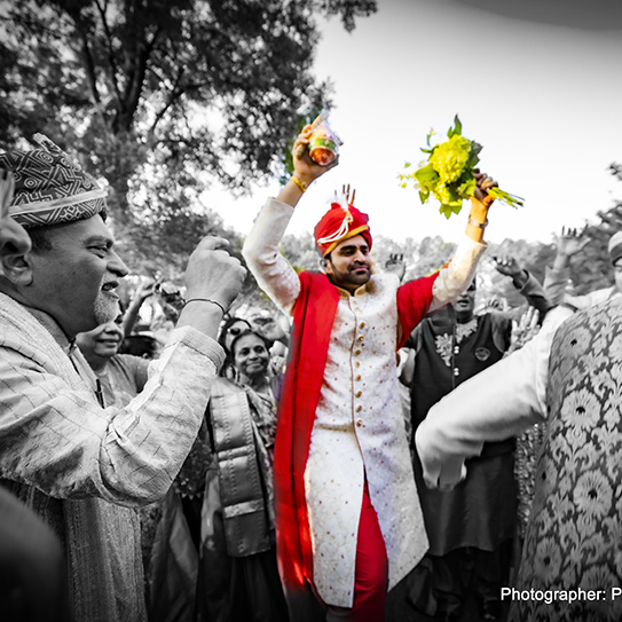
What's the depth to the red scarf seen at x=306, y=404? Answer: Around 1.58 m.
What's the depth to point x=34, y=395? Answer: Around 0.79 m.
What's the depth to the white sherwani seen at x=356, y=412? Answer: Around 1.59 m.
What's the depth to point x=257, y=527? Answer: Around 1.74 m.
